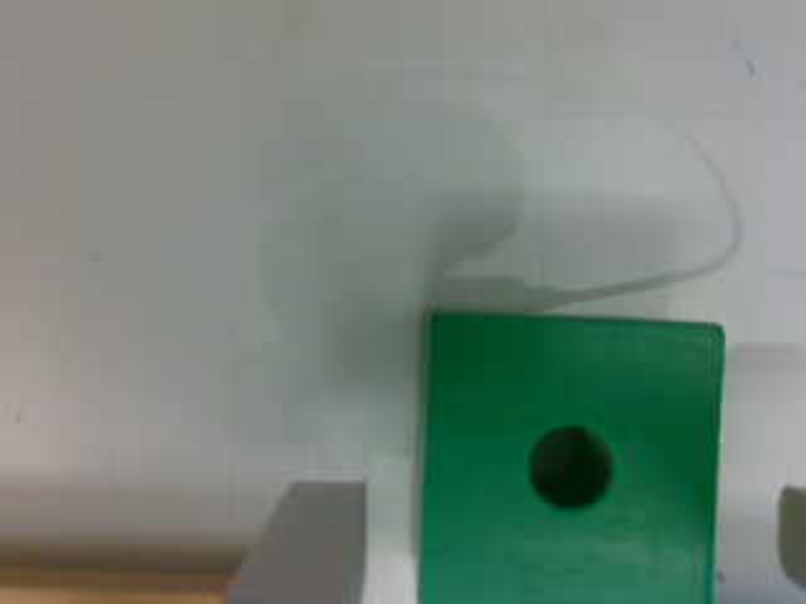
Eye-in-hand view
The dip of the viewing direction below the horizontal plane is 88 deg.
